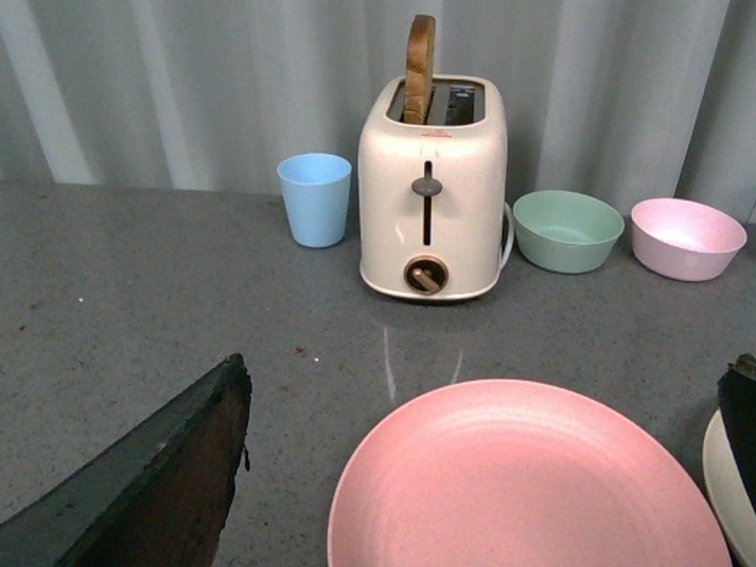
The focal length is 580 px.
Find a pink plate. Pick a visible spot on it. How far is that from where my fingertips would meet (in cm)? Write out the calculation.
Where the fingertips would meet: at (482, 377), depth ≈ 10.2 cm
Pink plate: at (528, 491), depth ≈ 38.5 cm
Forward = object depth − fingertip depth = 38.5 − 10.2 = 28.3 cm
Right of the fingertips ≈ 5.6 cm
Down from the fingertips ≈ 13.7 cm
Distance = √(forward² + right² + down²) = √(28.3² + 5.6² + 13.7²) = 31.9 cm
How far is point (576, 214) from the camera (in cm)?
68.8
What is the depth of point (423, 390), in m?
0.465
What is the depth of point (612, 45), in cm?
65.1
